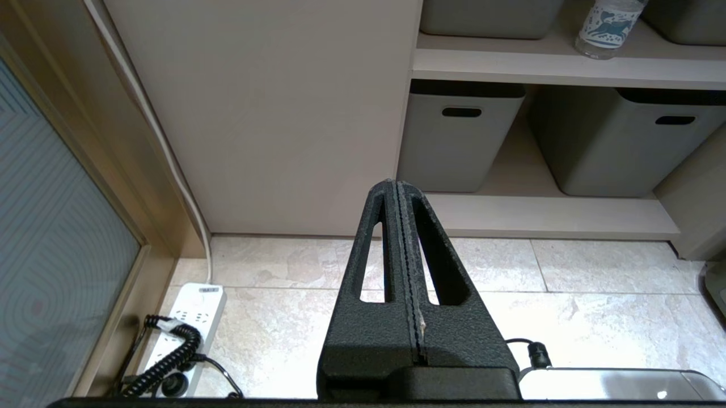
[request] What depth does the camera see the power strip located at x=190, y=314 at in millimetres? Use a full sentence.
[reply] From the viewpoint of this photo, the power strip located at x=190, y=314 is 754 millimeters away.
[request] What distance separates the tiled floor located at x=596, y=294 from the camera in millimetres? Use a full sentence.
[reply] The camera sees the tiled floor located at x=596, y=294 at a depth of 853 millimeters.
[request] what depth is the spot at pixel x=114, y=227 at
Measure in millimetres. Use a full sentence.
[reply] The spot at pixel x=114, y=227 lies at roughly 667 millimeters from the camera.
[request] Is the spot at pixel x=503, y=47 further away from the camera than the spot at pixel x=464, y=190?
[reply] No
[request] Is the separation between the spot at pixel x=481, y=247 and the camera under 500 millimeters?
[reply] No
